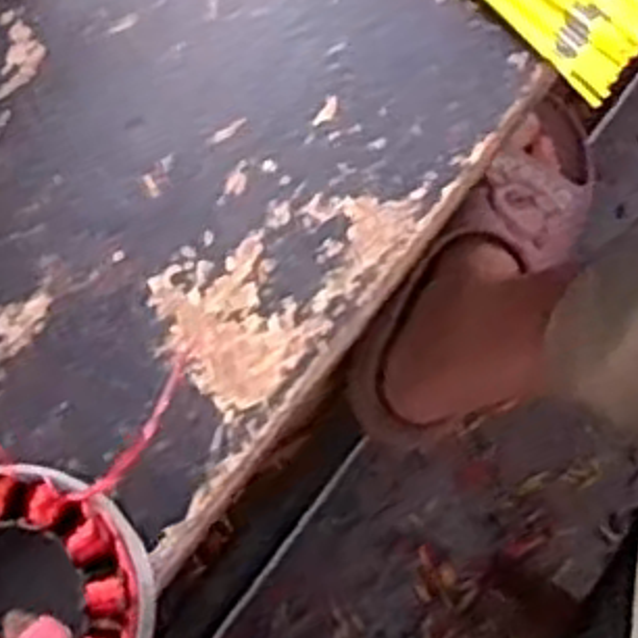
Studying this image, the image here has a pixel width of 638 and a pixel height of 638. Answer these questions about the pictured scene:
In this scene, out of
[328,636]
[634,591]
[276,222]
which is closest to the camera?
[276,222]

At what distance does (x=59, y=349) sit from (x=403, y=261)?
125 millimetres

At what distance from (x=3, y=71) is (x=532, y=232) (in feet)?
1.326

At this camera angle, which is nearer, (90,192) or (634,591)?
(90,192)

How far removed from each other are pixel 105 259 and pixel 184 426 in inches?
2.65

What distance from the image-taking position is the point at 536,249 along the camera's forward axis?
0.768 meters

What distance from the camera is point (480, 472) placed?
3.180 feet

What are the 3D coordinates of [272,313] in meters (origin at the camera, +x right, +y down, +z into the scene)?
(-0.016, -0.002, 0.426)

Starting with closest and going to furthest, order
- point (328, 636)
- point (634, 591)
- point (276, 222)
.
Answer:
point (276, 222) → point (634, 591) → point (328, 636)

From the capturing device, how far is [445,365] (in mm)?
766

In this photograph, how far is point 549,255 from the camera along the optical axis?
2.550 feet

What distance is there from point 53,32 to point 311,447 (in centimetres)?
39.0

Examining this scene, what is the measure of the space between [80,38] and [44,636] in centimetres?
21.8

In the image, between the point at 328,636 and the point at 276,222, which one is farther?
the point at 328,636

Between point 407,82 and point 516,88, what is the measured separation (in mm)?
40

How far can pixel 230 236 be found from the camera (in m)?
0.434

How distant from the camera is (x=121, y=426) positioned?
426 mm

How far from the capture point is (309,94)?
0.441m

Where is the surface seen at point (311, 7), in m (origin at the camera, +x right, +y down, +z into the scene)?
(-0.003, -0.118, 0.449)

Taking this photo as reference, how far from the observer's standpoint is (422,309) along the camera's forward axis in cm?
76.0

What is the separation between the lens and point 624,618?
1.857ft

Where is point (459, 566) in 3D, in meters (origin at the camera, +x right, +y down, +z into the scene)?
(0.111, 0.191, 0.957)
